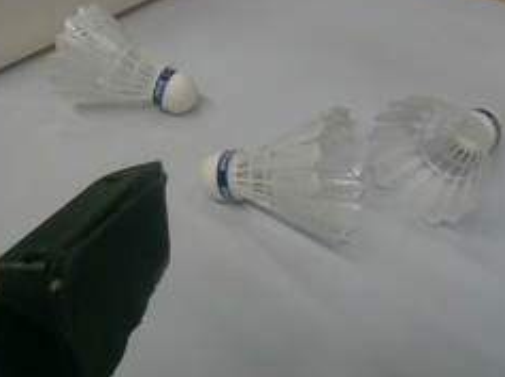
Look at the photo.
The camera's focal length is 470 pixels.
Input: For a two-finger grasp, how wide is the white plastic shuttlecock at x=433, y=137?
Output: about 6.4 cm
